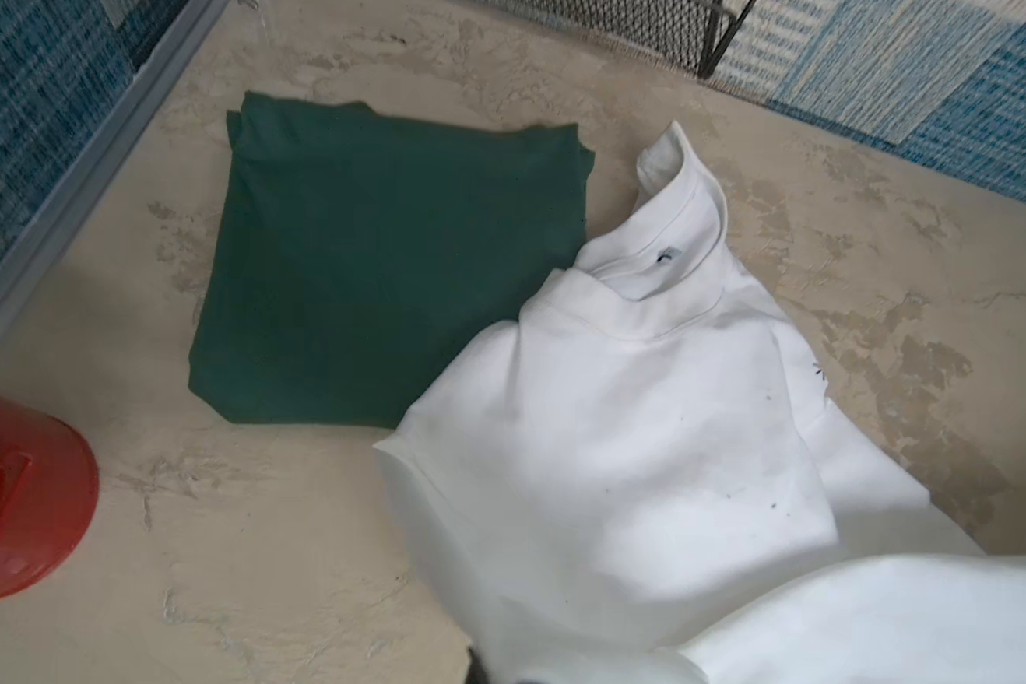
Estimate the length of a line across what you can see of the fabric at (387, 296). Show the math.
True size ≈ 20.5 cm
Edges: (374, 425), (405, 120)
Apparent size = √((405 - 374)² + (425 - 120)²) = 307 px
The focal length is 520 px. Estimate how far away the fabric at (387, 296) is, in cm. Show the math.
Depth = focal length · true size / apparent size = 520 · 20.5 / 307 = 34.7 cm
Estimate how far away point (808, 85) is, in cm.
47.1
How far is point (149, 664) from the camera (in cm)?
26.3
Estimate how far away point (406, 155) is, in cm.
36.0
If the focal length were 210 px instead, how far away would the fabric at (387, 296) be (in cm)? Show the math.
Depth = focal length · true size / apparent size = 210 · 20.5 / 307 = 14.0 cm
